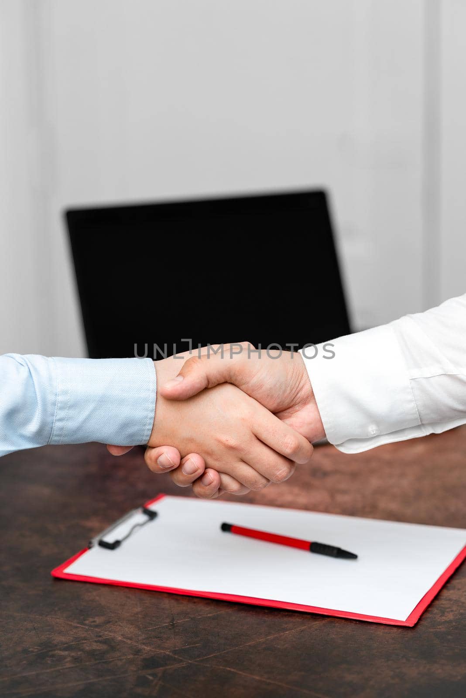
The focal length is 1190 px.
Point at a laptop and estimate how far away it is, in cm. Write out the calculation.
Location: (208, 274)
Endpoints: (76, 278), (337, 270)
Span in the image = sqrt((337 - 76)^2 + (278 - 270)^2) = 261 px
Actual span: about 32.7 cm
Depth = focal length * actual span / span in the image = 1190 * 32.7 / 261 = 149.1 cm
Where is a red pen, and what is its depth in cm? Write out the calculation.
Location: (289, 542)
Endpoints: (221, 526), (356, 557)
Span in the image = sqrt((356 - 221)^2 + (557 - 526)^2) = 139 px
Actual span: about 12.7 cm
Depth = focal length * actual span / span in the image = 1190 * 12.7 / 139 = 108.7 cm
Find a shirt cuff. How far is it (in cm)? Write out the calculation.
Location: (363, 390)
Endpoints: (340, 337), (384, 442)
Span in the image = sqrt((384 - 340)^2 + (442 - 337)^2) = 114 px
Actual span: about 11.1 cm
Depth = focal length * actual span / span in the image = 1190 * 11.1 / 114 = 115.9 cm
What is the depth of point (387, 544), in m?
1.08
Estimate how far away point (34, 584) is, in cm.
103.0
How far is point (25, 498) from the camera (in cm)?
121.2
